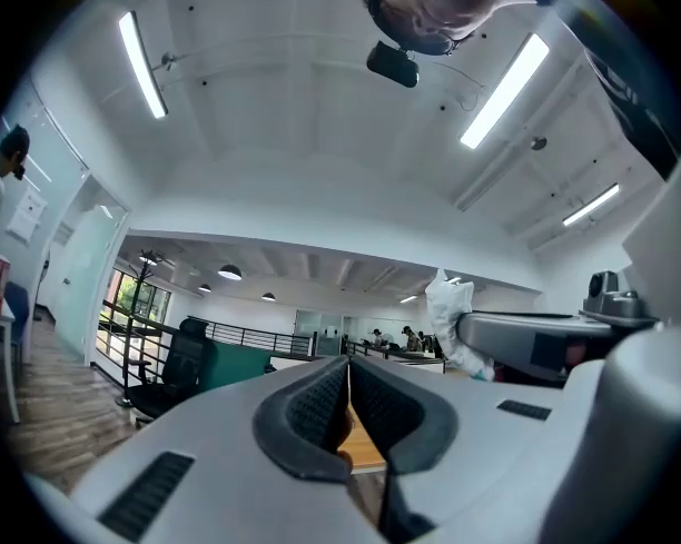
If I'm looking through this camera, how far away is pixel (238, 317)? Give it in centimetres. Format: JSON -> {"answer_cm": 603.4}
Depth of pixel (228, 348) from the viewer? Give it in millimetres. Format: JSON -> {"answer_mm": 1337}
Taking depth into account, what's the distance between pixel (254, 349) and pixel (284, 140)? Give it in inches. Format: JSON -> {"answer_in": 113.7}
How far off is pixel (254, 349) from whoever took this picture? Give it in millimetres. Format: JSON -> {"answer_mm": 1393}
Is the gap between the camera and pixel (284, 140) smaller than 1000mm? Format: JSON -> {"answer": false}
